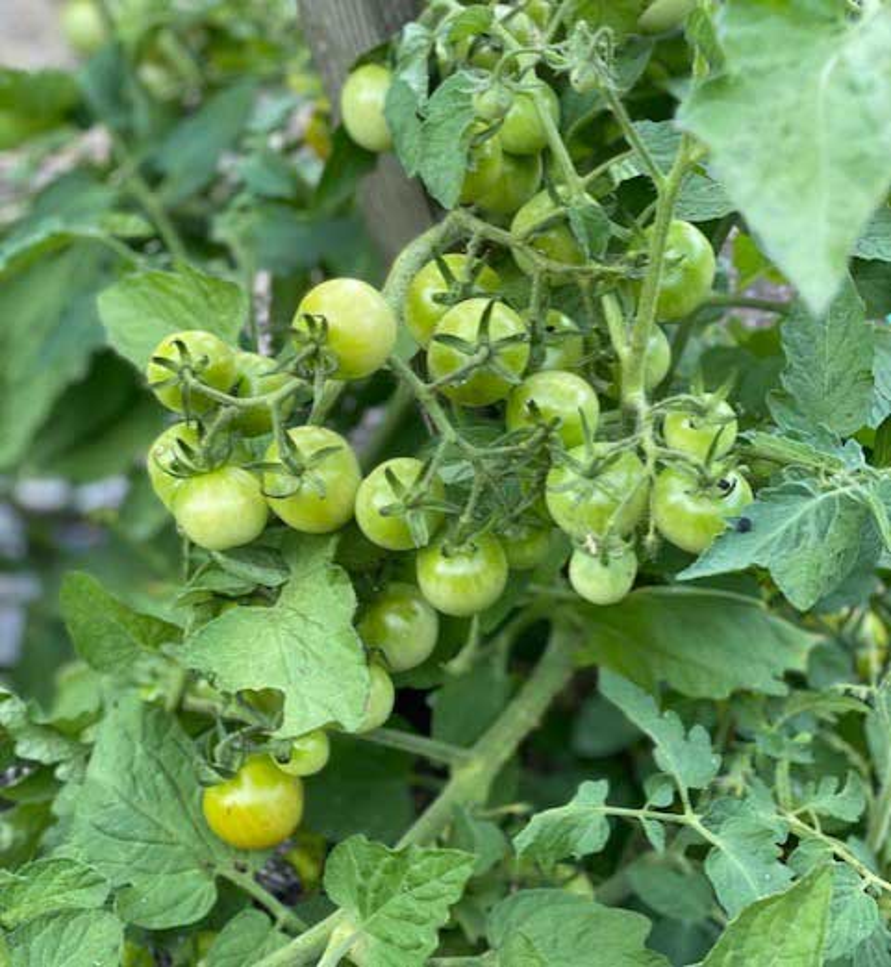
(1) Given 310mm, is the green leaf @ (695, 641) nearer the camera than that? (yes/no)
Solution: no
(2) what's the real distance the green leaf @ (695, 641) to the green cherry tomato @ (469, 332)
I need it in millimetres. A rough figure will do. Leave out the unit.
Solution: 155
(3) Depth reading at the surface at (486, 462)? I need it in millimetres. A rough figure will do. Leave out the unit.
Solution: 494
